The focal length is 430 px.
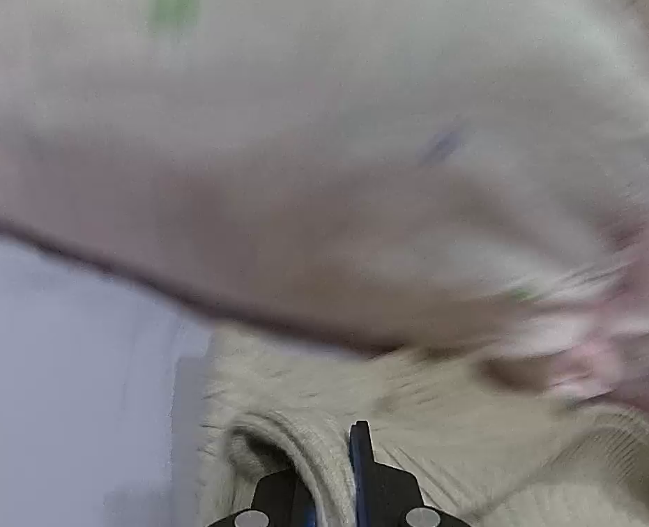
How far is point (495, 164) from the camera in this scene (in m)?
0.19

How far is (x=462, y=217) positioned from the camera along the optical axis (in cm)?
20.3

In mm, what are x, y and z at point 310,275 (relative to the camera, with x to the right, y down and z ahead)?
(-7, 6, 209)

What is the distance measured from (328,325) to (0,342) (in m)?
0.17

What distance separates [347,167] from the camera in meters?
0.18

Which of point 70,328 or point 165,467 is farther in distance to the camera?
point 70,328

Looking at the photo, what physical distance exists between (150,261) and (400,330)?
0.14m

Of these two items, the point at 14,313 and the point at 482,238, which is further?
the point at 482,238

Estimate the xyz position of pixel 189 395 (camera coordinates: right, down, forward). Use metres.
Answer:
(-0.057, 0.053, 0.168)

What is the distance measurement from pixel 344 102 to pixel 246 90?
0.128 feet

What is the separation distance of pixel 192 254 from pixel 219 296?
0.03m

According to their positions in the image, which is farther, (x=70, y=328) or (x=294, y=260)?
(x=294, y=260)

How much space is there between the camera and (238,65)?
0.16 meters

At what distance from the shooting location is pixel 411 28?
157 mm

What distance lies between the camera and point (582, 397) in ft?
0.97

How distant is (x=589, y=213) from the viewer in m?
0.23

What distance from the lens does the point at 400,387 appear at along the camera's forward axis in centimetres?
22.0

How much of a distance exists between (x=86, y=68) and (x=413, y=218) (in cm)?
16.1

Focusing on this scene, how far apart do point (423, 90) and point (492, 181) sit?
0.06 meters

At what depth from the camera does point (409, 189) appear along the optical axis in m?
0.19

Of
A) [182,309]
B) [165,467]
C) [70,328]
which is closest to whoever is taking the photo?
[165,467]

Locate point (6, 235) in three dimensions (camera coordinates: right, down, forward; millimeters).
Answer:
(-166, -23, 184)

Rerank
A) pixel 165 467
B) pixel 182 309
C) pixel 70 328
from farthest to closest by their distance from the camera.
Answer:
pixel 182 309, pixel 70 328, pixel 165 467
